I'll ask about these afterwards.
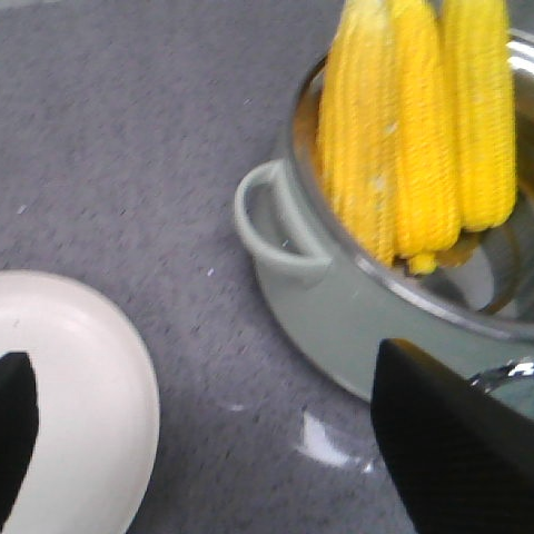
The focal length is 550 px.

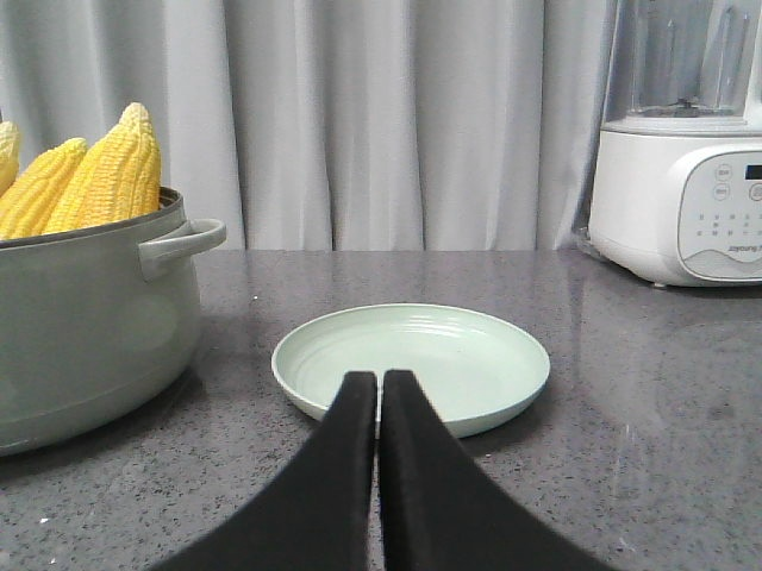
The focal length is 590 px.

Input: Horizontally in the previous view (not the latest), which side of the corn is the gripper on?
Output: Left
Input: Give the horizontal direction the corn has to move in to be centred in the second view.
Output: Right
